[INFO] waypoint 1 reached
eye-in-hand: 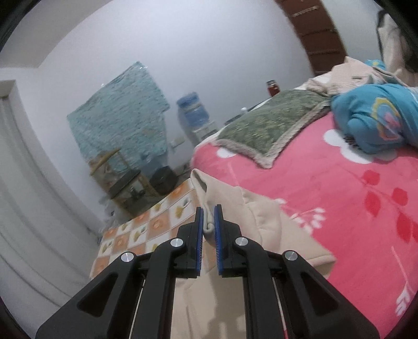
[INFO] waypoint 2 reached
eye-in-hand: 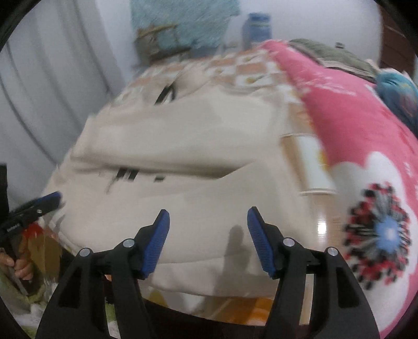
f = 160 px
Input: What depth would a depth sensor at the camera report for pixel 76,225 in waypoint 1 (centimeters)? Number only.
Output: 133.0
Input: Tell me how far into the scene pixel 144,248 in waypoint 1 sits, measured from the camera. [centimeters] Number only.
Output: 41.2
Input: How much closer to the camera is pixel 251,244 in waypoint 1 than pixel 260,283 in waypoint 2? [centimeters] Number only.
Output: 2.9
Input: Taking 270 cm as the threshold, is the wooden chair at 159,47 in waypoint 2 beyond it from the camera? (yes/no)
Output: no
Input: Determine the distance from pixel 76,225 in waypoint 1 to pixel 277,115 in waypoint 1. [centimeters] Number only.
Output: 210.1
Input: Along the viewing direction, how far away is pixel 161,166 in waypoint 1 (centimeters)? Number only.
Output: 196.1
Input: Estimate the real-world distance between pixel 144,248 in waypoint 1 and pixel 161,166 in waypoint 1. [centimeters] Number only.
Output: 162.5
